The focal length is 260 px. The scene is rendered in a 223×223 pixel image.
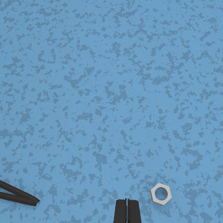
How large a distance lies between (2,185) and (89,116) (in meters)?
0.100

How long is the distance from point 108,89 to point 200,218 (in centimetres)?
14.7

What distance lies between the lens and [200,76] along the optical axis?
27.4 cm

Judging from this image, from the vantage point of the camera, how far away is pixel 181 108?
0.261 m

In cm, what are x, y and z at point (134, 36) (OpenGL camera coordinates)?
(2.6, 8.5, -29.8)

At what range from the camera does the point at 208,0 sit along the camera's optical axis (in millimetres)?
314

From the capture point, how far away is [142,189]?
0.765ft

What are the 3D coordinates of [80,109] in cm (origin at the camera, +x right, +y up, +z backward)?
(-3.1, 0.2, -26.6)

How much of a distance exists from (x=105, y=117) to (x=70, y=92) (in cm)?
4.7

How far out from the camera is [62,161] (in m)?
0.246

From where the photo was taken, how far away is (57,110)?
26.7 cm

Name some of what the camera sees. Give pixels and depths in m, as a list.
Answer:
- nut [167, 191]: 0.224 m

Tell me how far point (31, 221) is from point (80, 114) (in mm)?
106

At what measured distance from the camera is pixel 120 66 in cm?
28.3

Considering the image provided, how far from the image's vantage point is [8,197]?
0.230m
